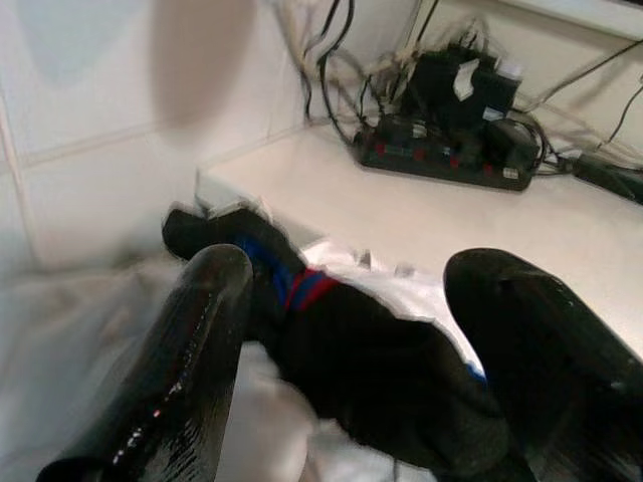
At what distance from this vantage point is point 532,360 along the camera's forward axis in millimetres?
70

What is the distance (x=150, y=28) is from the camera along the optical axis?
9.78 inches

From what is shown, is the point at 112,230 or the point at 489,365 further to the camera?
the point at 112,230

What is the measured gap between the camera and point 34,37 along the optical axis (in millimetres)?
199

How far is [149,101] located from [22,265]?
0.13 meters

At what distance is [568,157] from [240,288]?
752mm

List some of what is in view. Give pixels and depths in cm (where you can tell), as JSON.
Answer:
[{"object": "power strip", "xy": [441, 160], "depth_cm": 50.0}, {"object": "dark sock", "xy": [373, 363]}]

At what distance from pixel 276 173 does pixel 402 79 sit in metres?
0.34

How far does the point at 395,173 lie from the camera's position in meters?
0.47

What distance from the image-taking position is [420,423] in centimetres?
11.0

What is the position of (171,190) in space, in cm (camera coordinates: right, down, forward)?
(-12.8, -3.9, 34.7)

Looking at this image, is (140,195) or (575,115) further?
(575,115)

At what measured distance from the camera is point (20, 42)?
195mm

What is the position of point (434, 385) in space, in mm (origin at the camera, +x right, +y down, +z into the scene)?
(30, 40, 109)

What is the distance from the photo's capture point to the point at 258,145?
1.415ft

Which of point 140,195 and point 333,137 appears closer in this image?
point 140,195

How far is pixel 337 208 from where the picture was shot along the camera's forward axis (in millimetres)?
372

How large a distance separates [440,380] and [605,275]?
0.39 m
